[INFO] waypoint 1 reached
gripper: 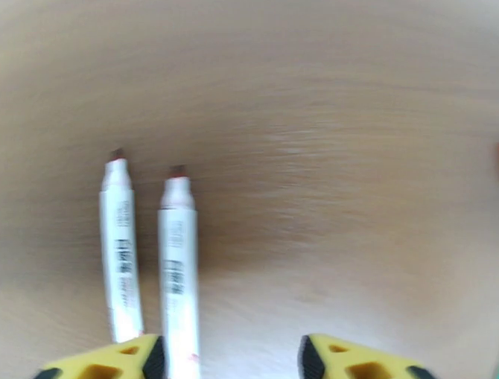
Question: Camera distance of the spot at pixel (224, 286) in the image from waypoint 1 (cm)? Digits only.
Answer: 17

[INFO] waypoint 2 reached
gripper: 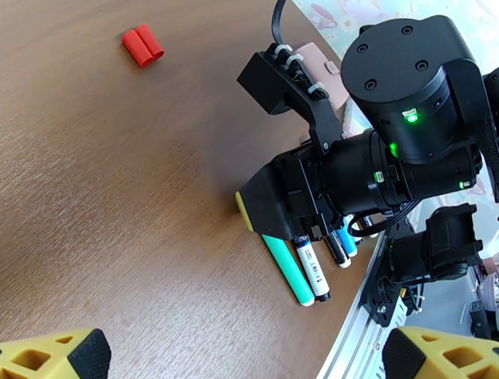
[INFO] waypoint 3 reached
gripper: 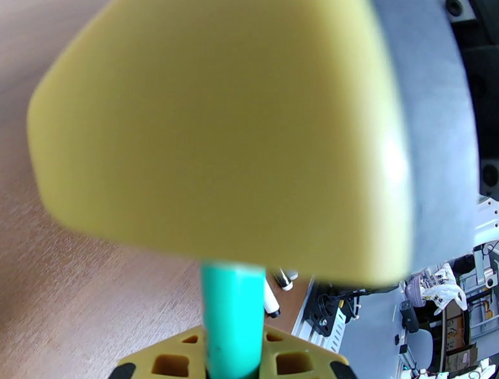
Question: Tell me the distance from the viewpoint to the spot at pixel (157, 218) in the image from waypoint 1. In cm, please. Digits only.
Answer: 18

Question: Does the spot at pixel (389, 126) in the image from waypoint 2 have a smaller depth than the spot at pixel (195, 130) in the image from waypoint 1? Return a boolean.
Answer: True

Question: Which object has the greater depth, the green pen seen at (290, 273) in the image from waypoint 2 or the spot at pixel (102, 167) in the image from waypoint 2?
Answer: green pen seen at (290, 273) in the image from waypoint 2

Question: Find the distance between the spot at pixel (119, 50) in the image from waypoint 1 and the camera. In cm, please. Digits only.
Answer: 19

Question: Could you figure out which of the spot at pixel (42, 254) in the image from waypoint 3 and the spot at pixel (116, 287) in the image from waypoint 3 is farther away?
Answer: spot at pixel (116, 287) in the image from waypoint 3

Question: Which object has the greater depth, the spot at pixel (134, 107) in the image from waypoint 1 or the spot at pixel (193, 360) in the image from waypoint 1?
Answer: spot at pixel (134, 107) in the image from waypoint 1

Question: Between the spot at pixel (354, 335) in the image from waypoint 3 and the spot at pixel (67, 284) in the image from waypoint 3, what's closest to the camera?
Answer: spot at pixel (67, 284) in the image from waypoint 3

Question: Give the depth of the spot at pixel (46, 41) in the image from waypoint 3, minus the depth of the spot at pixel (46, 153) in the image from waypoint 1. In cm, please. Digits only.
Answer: 3

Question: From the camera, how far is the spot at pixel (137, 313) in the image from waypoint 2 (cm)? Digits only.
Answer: 21

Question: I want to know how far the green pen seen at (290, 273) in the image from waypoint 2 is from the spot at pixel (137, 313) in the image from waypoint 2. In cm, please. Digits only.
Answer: 15

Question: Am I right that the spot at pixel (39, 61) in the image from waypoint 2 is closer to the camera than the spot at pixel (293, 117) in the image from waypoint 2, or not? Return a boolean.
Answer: True

